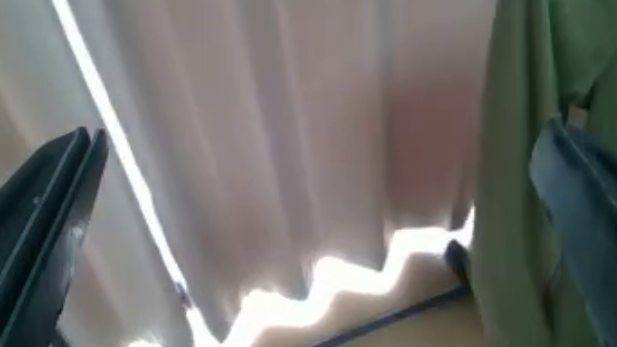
Of point (444, 235) and point (310, 230), nearest the camera position is point (310, 230).
As the crow flies, point (391, 73) to point (397, 147) is 17 centimeters.
In camera coordinates, point (400, 230) has a depth of 126 centimeters.
Measured from the camera, point (391, 73) is 95 centimeters away.
From the lens, point (214, 302) is about 113 centimeters away.
Point (330, 187) has a depth from the camera of 106 centimeters.
